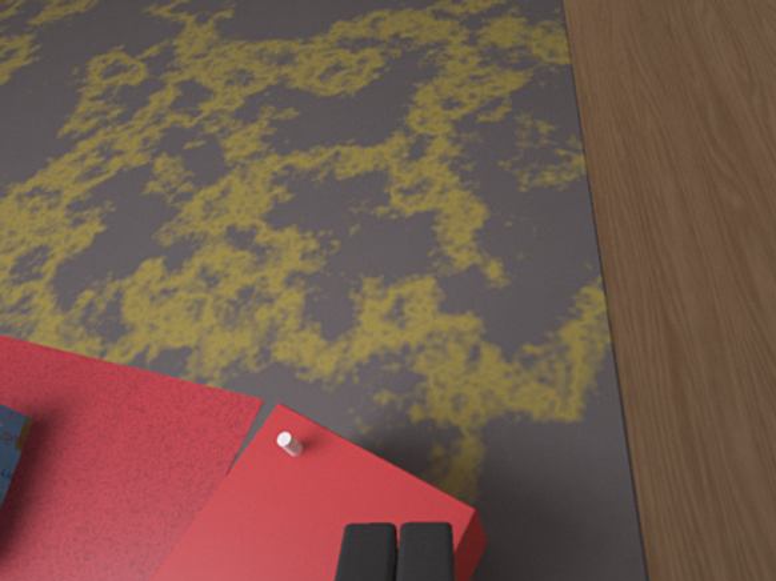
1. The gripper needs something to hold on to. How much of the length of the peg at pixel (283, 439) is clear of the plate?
0.4 in
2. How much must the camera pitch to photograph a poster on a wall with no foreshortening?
51°
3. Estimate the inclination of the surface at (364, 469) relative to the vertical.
90°
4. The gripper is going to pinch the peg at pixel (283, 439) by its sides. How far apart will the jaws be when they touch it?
0.2 in
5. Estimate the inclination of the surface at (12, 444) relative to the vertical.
0°
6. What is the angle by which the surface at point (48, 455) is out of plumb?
90°
